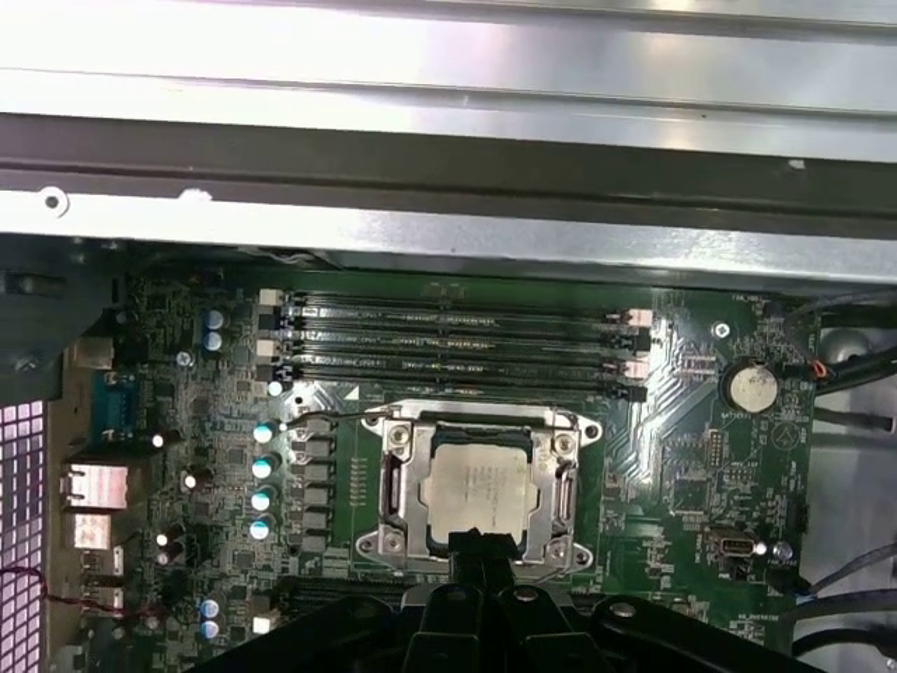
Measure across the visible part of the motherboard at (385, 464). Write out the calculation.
Physical size ≈ 30.6 cm
Edge pixels: (71, 473), (808, 453)
Apparent size = √((808 - 71)² + (473 - 453)²) = 737 px
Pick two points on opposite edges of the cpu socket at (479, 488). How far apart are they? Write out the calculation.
Physical size ≈ 8.3 cm
Edge pixels: (380, 481), (574, 495)
Apparent size = √((574 - 380)² + (495 - 481)²) = 195 px
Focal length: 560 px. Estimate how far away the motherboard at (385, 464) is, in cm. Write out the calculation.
Depth = focal length × physical size / apparent size = 560 × 30.6 / 737 = 23.3 cm
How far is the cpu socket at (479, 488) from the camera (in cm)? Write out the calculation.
Depth = focal length × physical size / apparent size = 560 × 8.3 / 195 = 23.8 cm
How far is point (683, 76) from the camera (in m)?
0.258
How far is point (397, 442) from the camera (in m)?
0.235
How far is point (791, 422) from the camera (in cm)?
24.1
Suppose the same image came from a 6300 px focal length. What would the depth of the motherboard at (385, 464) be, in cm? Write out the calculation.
Depth = focal length × physical size / apparent size = 6300 × 30.6 / 737 = 261.6 cm
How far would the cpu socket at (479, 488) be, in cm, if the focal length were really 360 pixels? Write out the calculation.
Depth = focal length × physical size / apparent size = 360 × 8.3 / 195 = 15.3 cm
